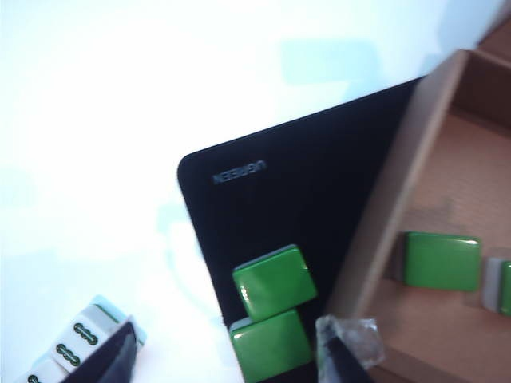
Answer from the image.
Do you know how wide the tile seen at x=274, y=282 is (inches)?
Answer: It's about 1.7 inches across.
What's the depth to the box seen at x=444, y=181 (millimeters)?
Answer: Approximately 238 millimeters.
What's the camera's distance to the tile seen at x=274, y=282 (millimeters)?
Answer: The tile seen at x=274, y=282 sits about 217 millimeters away.
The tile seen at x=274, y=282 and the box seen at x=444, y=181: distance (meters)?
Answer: Estimated: 0.129 meters.
